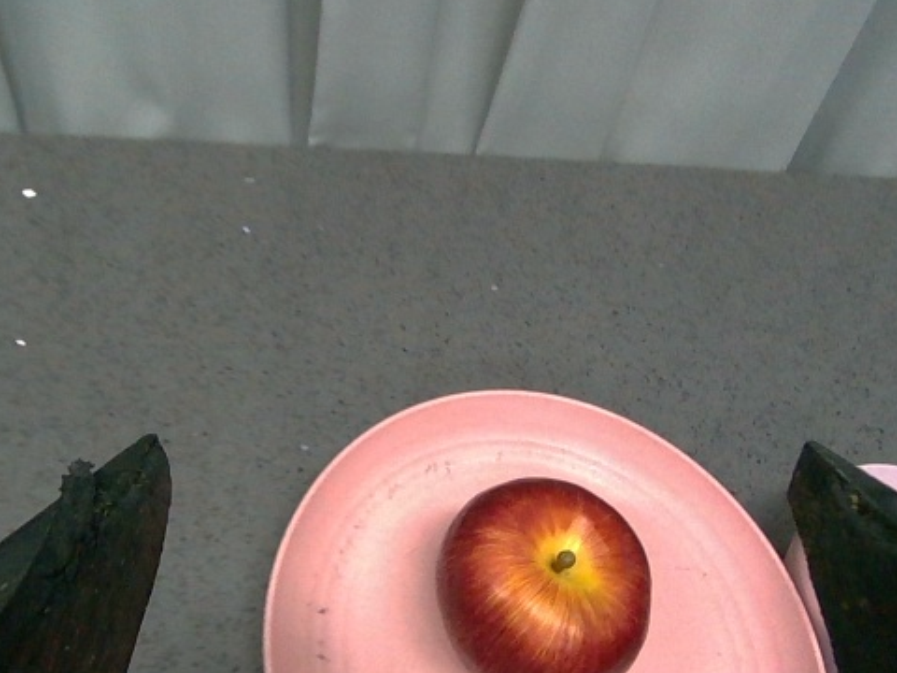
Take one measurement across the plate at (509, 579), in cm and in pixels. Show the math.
Actual span ≈ 22.0 cm
Endpoints: (271, 579), (787, 579)
Span in pixels = 787 - 271 = 516 px
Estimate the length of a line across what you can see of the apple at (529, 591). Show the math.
Actual span ≈ 7.5 cm
Endpoints: (438, 591), (649, 591)
Span in pixels = 649 - 438 = 211 px
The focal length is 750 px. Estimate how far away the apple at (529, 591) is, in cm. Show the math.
Distance from the camera = focal length * actual span / span in pixels = 750 * 7.5 / 211 = 26.7 cm
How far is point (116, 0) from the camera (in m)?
0.458
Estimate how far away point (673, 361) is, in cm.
44.6
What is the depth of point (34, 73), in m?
0.494
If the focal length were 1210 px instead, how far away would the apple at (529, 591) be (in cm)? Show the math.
Distance from the camera = focal length * actual span / span in pixels = 1210 * 7.5 / 211 = 43.0 cm
